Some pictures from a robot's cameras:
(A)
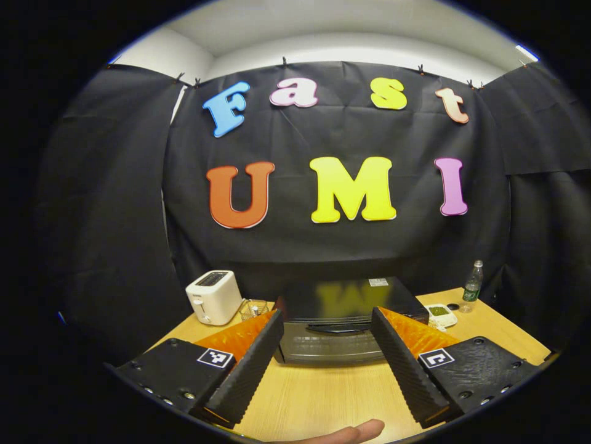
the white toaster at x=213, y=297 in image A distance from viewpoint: 0.533 m
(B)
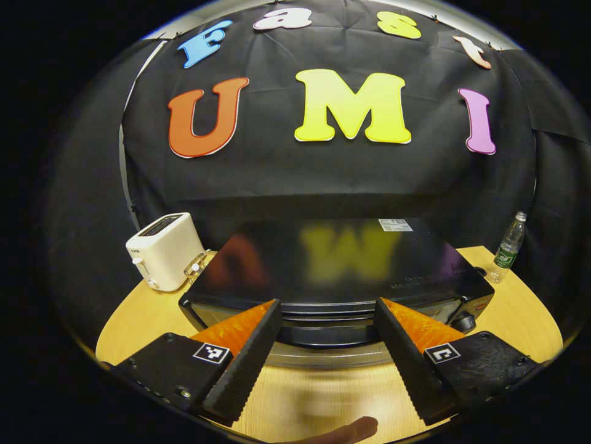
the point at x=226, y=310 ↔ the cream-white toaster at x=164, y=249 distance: 0.352 m
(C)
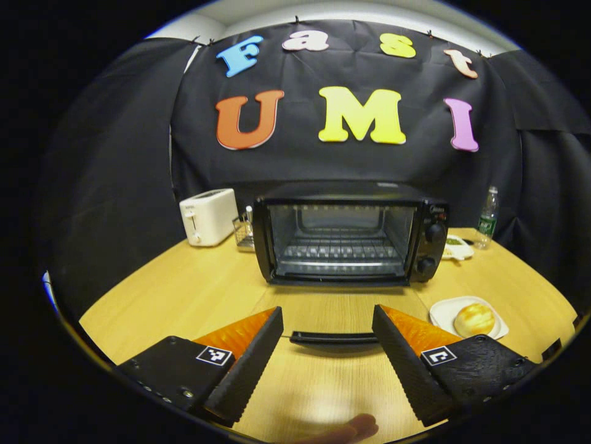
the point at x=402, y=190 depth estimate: 0.358 m
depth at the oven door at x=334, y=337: 0.207 m
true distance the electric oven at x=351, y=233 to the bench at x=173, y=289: 0.487 m
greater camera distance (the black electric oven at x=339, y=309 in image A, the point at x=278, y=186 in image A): The point at x=278, y=186 in image A
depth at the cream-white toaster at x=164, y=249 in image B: 0.391 m
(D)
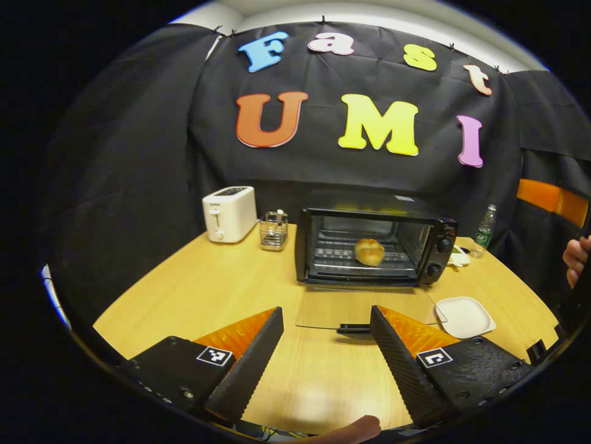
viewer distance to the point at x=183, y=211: 0.833 m
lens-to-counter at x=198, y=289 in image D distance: 0.397 m
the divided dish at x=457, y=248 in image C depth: 0.396 m
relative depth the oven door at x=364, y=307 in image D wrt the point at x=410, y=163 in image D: -0.340 m
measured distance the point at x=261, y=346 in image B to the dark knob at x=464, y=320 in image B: 0.197 m
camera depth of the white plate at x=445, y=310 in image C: 0.232 m
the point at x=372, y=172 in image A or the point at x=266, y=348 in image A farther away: The point at x=372, y=172 in image A
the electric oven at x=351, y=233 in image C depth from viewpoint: 0.521 m
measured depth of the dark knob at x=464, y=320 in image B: 0.120 m
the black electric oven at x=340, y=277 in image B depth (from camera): 0.171 m
